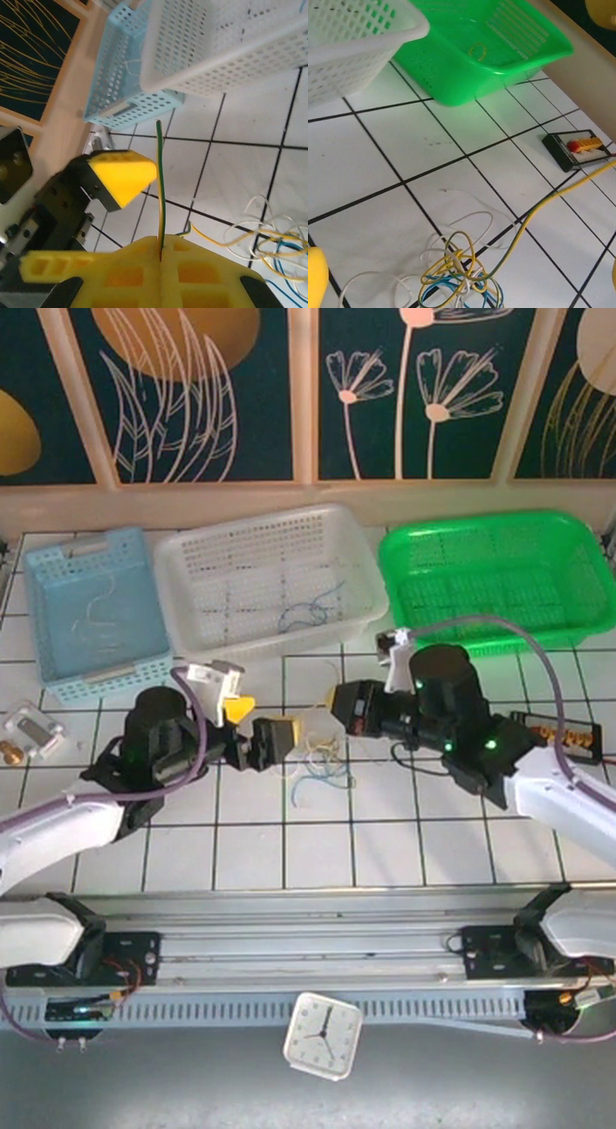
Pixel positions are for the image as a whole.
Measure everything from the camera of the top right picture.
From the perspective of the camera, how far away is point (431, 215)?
0.935 ft

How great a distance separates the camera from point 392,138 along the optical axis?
0.33 metres

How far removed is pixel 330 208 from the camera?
24.3cm

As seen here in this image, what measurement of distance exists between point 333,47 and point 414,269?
18.5 centimetres

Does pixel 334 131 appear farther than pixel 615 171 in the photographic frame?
No

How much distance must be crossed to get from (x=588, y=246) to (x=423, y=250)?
0.23m

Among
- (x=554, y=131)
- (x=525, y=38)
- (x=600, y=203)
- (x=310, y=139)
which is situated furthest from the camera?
(x=525, y=38)

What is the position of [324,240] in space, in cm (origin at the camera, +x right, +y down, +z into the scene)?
(-10.7, 6.7, 22.5)

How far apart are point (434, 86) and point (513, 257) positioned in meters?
0.23

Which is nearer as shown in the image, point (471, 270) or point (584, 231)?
point (471, 270)

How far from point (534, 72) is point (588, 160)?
19.1 centimetres

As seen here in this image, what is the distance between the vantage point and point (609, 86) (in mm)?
655

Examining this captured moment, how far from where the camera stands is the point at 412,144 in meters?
0.33

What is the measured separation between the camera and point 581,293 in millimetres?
310

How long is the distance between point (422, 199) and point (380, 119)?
0.11 meters

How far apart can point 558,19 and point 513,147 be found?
0.44 metres

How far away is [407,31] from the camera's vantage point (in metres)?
0.28

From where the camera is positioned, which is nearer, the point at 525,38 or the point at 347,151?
the point at 347,151

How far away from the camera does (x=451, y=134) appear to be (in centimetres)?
37.7

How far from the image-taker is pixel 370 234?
0.804 feet

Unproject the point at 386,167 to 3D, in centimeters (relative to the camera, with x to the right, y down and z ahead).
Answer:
(-7.7, 1.3, 29.8)

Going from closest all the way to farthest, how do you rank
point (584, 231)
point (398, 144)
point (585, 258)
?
point (398, 144), point (585, 258), point (584, 231)

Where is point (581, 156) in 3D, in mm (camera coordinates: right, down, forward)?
(196, 4, 470)
